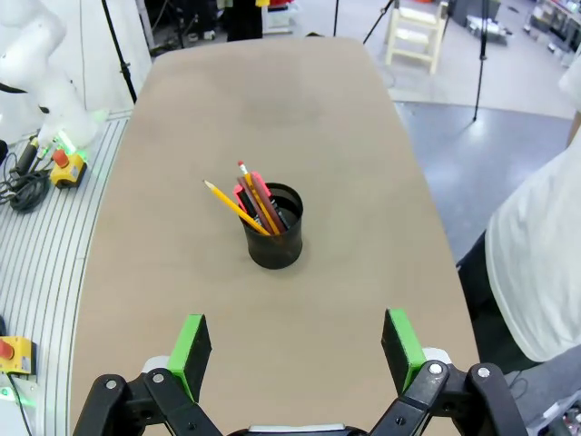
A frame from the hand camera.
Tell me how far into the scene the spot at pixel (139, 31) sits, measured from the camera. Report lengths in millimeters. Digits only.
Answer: 1731
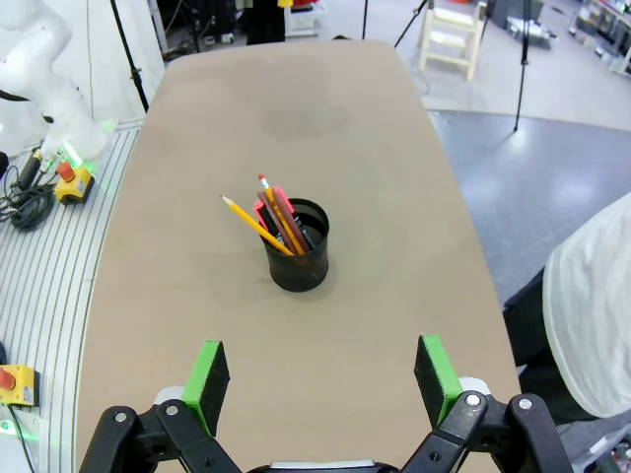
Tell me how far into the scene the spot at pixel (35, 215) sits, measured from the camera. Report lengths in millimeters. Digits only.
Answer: 707
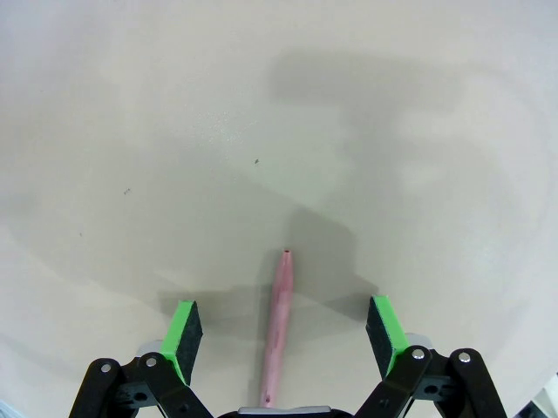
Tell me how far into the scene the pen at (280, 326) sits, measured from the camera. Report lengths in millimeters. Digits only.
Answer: 150
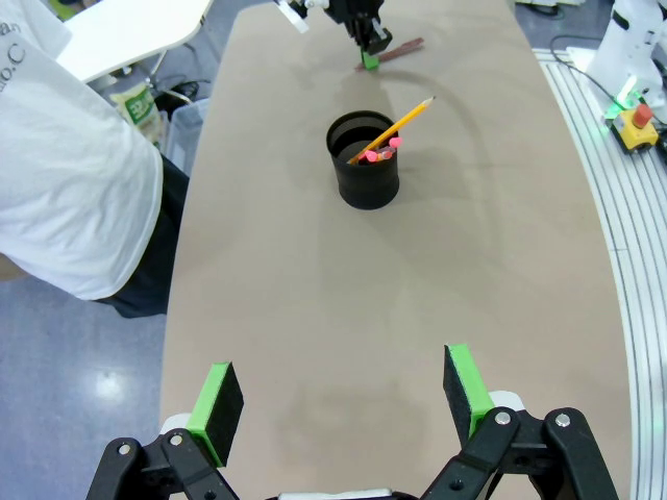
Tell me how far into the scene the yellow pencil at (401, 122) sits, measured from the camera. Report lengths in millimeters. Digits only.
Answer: 380
